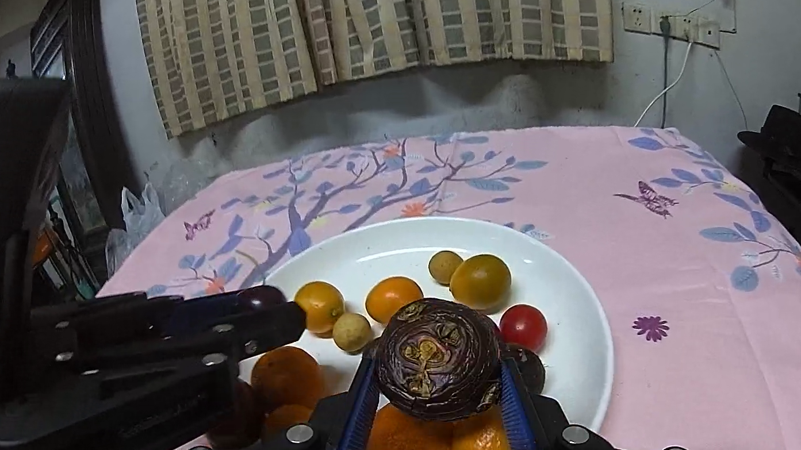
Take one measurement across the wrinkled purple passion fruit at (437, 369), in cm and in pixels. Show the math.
Actual size ~ 4.1 cm
Edge pixels: (431, 421), (446, 300)
Apparent size = sqrt((446 - 431)**2 + (421 - 300)**2) = 122 px
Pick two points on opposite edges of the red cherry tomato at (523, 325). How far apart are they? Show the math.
Actual size ~ 2.8 cm
Edge pixels: (501, 318), (547, 333)
Apparent size = sqrt((547 - 501)**2 + (333 - 318)**2) = 48 px
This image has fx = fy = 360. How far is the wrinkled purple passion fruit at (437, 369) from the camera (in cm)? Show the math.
Distance = focal length * actual size / apparent size = 360 * 4.1 / 122 = 12.1 cm
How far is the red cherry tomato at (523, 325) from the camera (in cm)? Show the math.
Distance = focal length * actual size / apparent size = 360 * 2.8 / 48 = 21.0 cm
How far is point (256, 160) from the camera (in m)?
1.041
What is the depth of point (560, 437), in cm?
7.3
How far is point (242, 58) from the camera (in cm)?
70.7
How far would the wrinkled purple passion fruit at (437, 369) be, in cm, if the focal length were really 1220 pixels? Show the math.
Distance = focal length * actual size / apparent size = 1220 * 4.1 / 122 = 41.0 cm
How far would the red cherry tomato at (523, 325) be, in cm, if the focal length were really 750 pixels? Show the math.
Distance = focal length * actual size / apparent size = 750 * 2.8 / 48 = 43.8 cm
